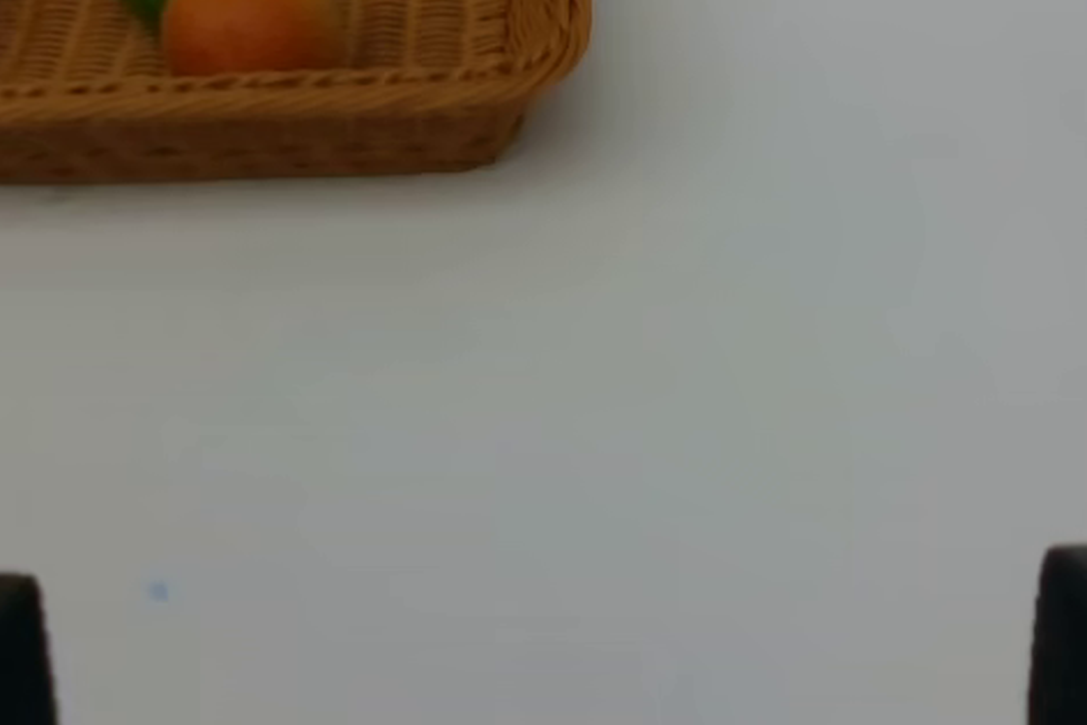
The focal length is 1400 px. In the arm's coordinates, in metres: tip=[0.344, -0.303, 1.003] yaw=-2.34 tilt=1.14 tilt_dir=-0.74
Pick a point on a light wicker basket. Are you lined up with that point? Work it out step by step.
Light wicker basket: pixel (194, 109)
Spot straight below the gripper: below the picture
Error right in the picture: about -0.112 m
Error up in the picture: about 0.317 m
Picture right, in the arm's axes = (cos(yaw), sin(yaw)) = (cos(-2.34), sin(-2.34)) = (-0.696, -0.718)
Picture up, in the arm's axes = (-sin(yaw), cos(yaw)) = (0.718, -0.696)
Move = error right * picture right + error up * picture up = -0.112 * (-0.696, -0.718) + 0.317 * (0.718, -0.696) = (0.306, -0.140) m
New position = tip + move = (0.344, -0.303) + (0.306, -0.140) = (0.650, -0.443) m
Length of the move = sqrt(0.306^2 + (-0.140)^2) = 0.337 m
Lined up (within 0.02 m)? 0.337 >= 0.02, so no
